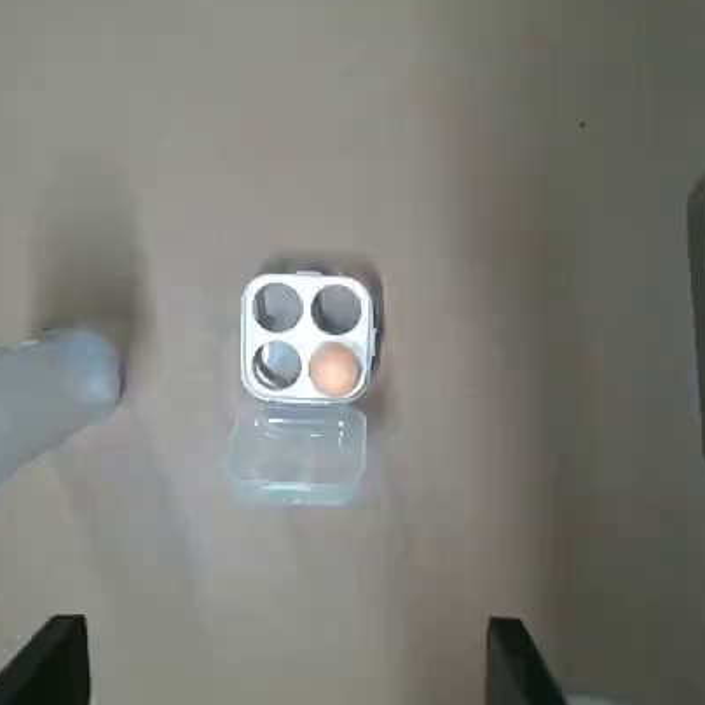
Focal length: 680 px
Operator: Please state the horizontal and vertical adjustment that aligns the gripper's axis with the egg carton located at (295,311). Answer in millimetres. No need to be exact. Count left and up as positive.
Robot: (25, 78)
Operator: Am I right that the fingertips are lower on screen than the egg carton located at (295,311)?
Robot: yes
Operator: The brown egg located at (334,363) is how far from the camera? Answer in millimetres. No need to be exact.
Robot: 534
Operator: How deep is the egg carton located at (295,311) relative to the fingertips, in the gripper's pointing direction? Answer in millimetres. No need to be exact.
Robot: 410
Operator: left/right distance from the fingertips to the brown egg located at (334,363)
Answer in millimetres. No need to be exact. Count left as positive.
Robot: -7
